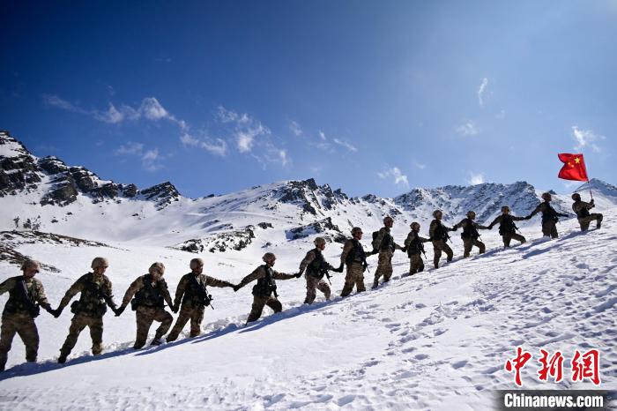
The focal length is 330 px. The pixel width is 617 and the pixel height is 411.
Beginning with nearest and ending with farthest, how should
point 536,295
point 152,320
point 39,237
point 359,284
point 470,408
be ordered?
point 470,408
point 536,295
point 152,320
point 359,284
point 39,237

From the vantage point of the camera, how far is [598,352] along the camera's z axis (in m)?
3.79

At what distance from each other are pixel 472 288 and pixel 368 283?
7.13m

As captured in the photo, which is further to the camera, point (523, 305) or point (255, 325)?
point (255, 325)

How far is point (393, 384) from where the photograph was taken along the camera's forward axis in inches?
156

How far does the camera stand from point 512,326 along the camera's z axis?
497 cm

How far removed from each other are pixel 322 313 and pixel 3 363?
25.1ft

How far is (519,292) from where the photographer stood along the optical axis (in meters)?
6.58

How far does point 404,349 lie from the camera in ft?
16.9

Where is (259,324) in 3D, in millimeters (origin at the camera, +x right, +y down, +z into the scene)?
(-1368, 3314, 9219)

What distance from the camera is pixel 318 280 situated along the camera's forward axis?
11320mm

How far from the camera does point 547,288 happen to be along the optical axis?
6.29 m

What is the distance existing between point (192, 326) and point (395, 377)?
21.8 feet

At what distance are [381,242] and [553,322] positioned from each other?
859cm

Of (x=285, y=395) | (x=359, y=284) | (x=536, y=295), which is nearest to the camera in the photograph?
(x=285, y=395)

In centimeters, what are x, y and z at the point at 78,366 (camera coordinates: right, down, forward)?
(-494, 346, 709)

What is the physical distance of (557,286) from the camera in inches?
248

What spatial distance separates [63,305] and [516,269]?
1158cm

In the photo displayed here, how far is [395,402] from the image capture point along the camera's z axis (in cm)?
355

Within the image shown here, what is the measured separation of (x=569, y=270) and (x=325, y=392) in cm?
625

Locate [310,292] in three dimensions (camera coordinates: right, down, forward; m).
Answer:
(0.07, 2.93, 11.12)

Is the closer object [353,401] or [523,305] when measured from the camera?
[353,401]

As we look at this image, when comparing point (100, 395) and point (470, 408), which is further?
point (100, 395)
